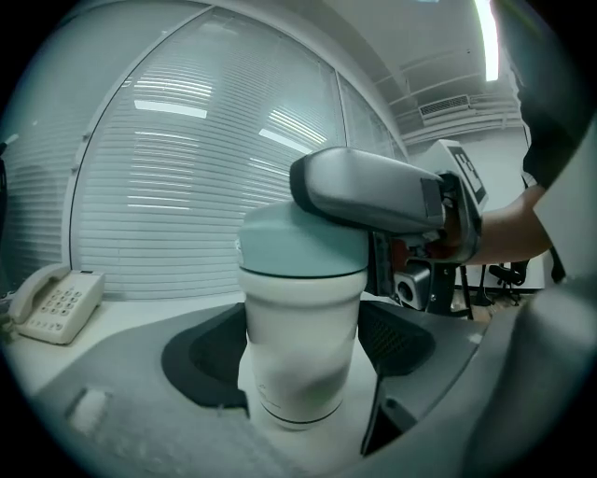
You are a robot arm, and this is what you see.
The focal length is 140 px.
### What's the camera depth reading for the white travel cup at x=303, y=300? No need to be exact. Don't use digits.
Five centimetres.

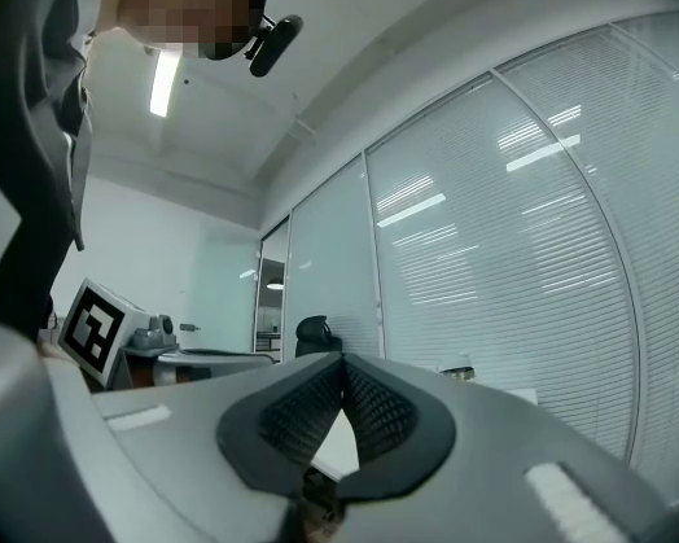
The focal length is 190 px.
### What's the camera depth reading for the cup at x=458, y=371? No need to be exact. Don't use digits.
Forty-one centimetres.

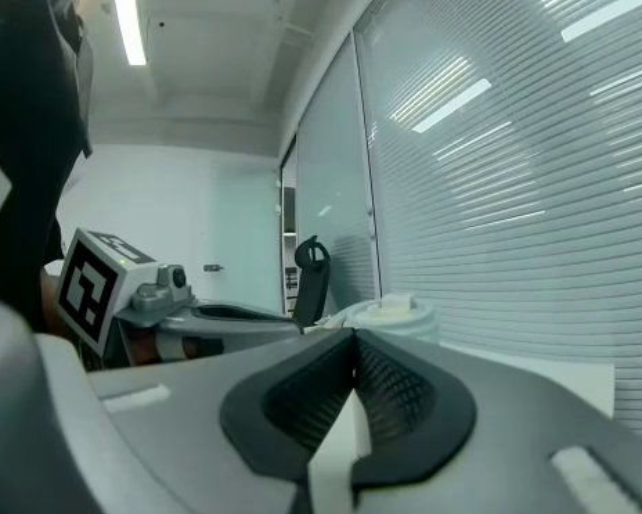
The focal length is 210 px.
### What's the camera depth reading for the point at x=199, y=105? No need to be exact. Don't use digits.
Two hundred thirty-five centimetres.

